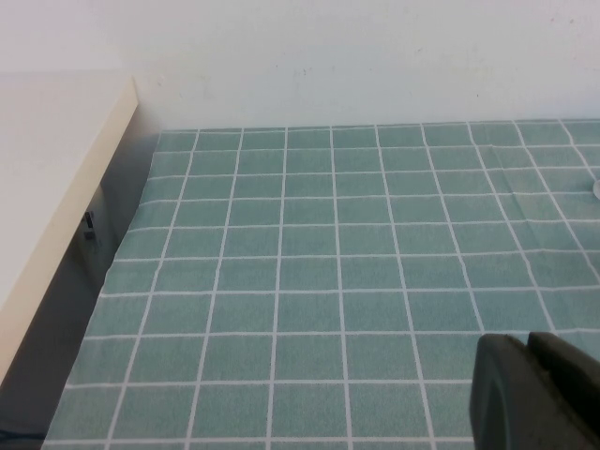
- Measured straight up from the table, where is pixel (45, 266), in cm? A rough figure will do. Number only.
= 4
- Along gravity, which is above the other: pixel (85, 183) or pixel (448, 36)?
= pixel (448, 36)
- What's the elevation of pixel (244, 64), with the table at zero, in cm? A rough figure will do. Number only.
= 7
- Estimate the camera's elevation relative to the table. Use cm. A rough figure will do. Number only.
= 31
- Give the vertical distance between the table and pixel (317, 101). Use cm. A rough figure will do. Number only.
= 3
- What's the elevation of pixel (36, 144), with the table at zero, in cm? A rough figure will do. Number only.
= 6
